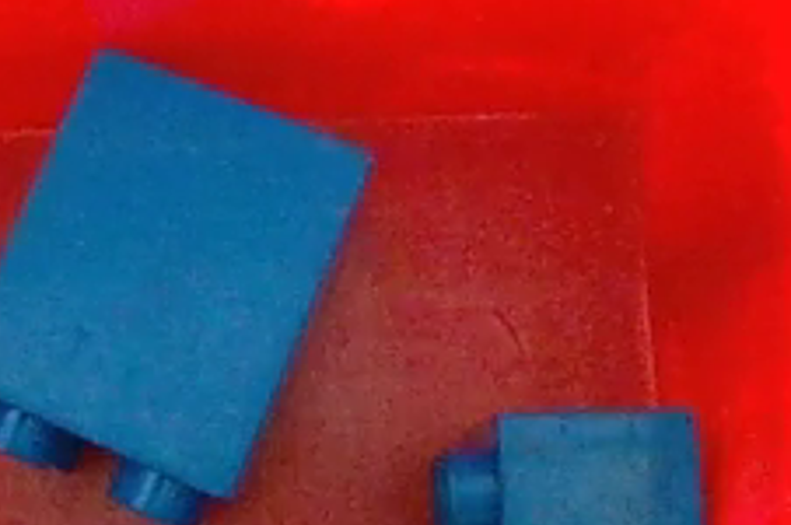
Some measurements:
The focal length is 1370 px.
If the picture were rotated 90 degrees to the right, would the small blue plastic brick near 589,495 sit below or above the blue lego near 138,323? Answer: below
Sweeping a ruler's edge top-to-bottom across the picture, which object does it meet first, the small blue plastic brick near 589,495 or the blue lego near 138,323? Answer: the blue lego
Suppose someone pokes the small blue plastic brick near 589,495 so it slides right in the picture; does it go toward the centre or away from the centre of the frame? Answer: away from the centre
